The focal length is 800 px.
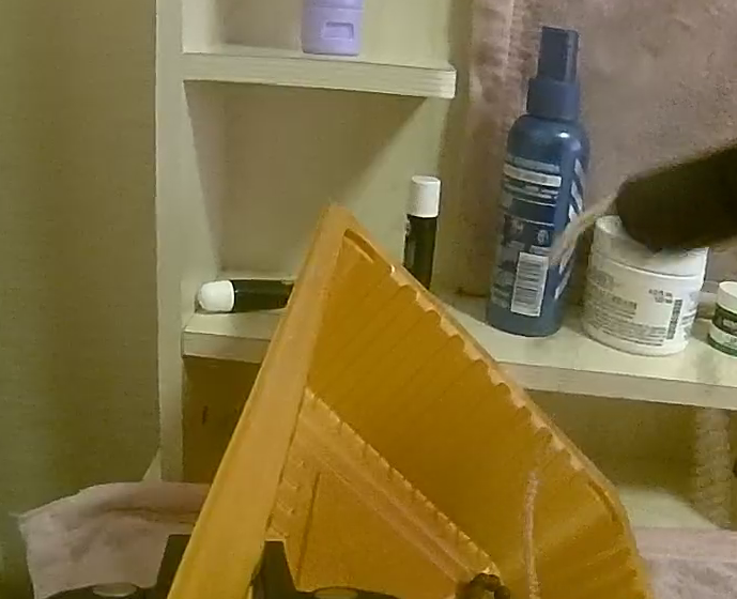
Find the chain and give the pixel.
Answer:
[532,527]

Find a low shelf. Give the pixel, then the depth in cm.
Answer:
(732, 380), 37.0 cm

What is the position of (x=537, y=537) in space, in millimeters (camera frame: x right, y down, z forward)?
(83, 111, 362)

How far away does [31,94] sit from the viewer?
0.41m

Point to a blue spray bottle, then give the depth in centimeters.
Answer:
[543, 209], 36.8 centimeters

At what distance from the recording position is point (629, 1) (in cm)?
37.4

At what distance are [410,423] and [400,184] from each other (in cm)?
14.4

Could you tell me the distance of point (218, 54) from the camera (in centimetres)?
32.2

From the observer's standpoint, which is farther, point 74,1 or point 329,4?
point 74,1

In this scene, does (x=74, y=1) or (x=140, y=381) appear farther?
(x=140, y=381)

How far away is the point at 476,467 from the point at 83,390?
0.873ft

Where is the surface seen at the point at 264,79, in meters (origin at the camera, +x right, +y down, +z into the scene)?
(-0.041, -0.092, 0.320)

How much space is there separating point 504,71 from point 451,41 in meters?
0.03

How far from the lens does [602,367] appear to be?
37.0 centimetres

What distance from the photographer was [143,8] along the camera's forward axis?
400 millimetres

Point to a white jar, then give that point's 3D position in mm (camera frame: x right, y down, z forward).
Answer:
(642, 298), at (135, -2, 374)

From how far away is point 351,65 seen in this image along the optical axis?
1.040 ft

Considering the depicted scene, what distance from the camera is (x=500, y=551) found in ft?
1.18

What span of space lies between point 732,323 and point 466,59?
19.6cm

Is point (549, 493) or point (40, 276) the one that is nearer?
point (549, 493)

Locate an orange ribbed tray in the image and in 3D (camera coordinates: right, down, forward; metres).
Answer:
(421, 455), at (0.024, 0.068, 0.345)

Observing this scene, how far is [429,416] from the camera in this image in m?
0.34
